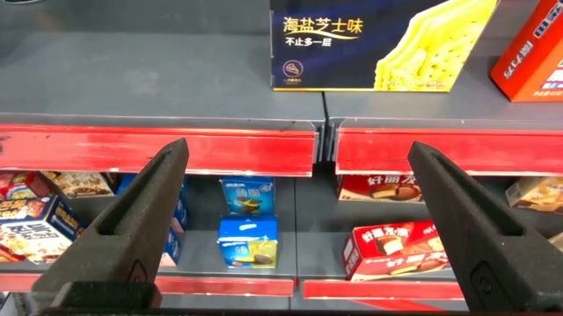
What's the spatial distance between the surface at (238, 207) and the dark blue biscuit box @ (378, 44)?
[a] 433 mm
[b] 247 mm
[c] 141 mm
[d] 80 mm
=> [a]
What's the spatial distance between the surface at (134, 263) and the surface at (385, 124)?
[a] 978 mm
[b] 447 mm
[c] 2144 mm
[d] 204 mm
=> [d]
What's the spatial distance between the surface at (476, 168) and the surface at (295, 211)?
[a] 141 mm
[b] 242 mm
[c] 413 mm
=> [c]
What's the spatial distance between the surface at (226, 274) and the surface at (351, 203)?
[a] 294 mm
[b] 199 mm
=> [a]
How much farther off is the surface at (295, 211) than the surface at (476, 168)?
[a] 239 mm
[b] 377 mm
=> [b]
Camera-to-dark blue biscuit box @ (378, 44) range?
[a] 216 mm
[b] 410 mm
=> [a]
What distance separates the surface at (351, 203) from the camera?
[a] 1821 mm
[b] 3114 mm
[c] 1065 mm
[d] 623 mm
=> [d]
